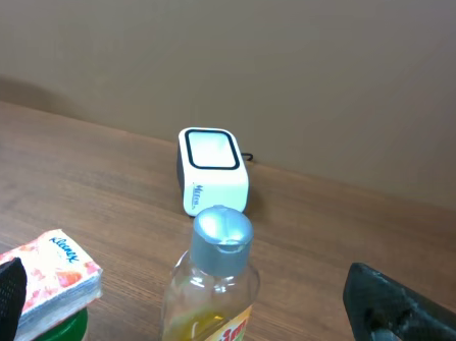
What would you say the width of the silver cap at (223,233) is?
1) 30mm 2) 117mm 3) 59mm 4) 15mm

1

